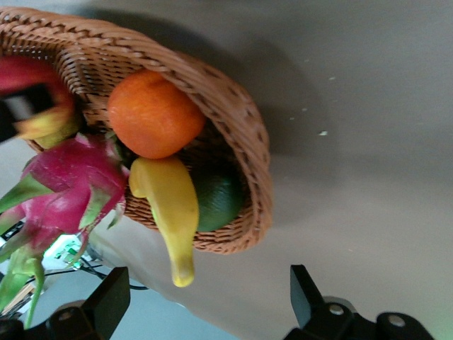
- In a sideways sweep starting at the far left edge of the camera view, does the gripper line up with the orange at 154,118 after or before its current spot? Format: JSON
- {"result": "before"}
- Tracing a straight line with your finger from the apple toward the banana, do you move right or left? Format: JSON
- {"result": "right"}
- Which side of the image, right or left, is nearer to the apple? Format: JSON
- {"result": "left"}
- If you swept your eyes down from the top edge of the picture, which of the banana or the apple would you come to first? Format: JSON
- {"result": "the apple"}
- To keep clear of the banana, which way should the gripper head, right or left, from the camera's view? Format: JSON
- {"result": "right"}
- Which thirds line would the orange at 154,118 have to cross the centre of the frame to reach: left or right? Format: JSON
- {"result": "right"}
